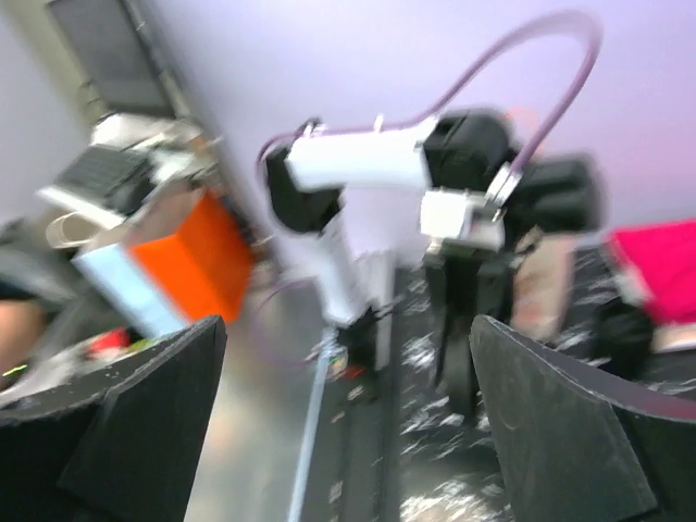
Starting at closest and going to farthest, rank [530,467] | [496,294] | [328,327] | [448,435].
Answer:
[530,467]
[496,294]
[448,435]
[328,327]

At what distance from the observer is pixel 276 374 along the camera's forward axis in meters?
0.85

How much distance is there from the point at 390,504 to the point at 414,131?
52.0cm

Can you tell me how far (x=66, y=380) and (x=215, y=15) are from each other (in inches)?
33.61

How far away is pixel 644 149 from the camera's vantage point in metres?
0.81

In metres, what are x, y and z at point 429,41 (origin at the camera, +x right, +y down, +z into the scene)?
(0.133, -0.387, 0.732)

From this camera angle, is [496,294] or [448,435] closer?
[496,294]

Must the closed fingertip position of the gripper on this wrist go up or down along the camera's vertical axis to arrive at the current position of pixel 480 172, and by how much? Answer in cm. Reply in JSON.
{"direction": "up", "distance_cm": 9.8}

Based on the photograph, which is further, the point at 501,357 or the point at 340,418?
the point at 340,418

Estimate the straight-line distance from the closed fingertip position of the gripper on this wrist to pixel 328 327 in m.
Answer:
0.76

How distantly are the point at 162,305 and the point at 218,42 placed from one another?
58.5 cm

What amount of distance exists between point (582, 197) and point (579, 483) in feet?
1.05

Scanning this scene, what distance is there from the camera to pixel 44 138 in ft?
4.38

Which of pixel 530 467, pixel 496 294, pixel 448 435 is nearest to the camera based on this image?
pixel 530 467

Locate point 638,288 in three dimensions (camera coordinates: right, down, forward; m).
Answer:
(0.479, 0.039, 0.705)

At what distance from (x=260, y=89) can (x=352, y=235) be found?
393 millimetres

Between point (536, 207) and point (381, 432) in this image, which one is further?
point (381, 432)

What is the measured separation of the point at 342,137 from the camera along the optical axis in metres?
0.46

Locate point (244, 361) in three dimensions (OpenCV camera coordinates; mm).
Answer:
(-228, 202, 898)

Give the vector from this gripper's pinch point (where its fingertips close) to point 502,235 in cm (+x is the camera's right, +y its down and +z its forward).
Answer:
(12.8, -4.5, 20.7)

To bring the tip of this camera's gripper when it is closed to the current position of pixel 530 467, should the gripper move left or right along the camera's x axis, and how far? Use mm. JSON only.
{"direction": "right", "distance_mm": 44}

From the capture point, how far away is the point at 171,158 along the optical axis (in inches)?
34.38

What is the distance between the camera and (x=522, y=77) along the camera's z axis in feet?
2.47

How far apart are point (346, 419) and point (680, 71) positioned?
81.6 cm

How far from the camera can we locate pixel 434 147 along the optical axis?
0.37 metres

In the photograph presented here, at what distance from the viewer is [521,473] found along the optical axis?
4.11 inches

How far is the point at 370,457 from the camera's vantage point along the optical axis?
66.9cm
